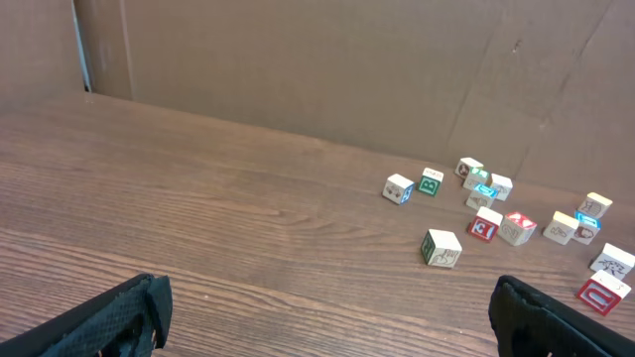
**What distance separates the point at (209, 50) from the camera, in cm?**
59 centimeters

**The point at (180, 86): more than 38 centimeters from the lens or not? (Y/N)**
Y

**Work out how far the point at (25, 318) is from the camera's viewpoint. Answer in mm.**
237 millimeters

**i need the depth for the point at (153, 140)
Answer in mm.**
512 millimeters

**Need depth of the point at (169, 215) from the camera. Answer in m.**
0.36 meters

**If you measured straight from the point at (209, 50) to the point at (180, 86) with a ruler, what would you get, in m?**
0.10 meters

